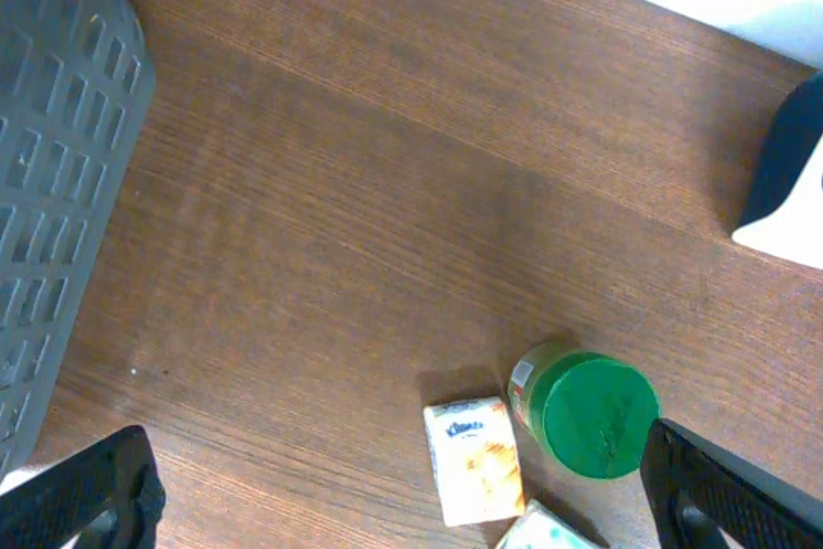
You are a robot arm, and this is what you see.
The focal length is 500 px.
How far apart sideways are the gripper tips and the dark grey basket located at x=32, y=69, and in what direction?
Left 16.4 cm.
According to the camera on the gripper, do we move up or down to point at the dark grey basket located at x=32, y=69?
Up.
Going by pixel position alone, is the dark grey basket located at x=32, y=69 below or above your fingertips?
Above.
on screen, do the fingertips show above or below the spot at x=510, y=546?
Above.
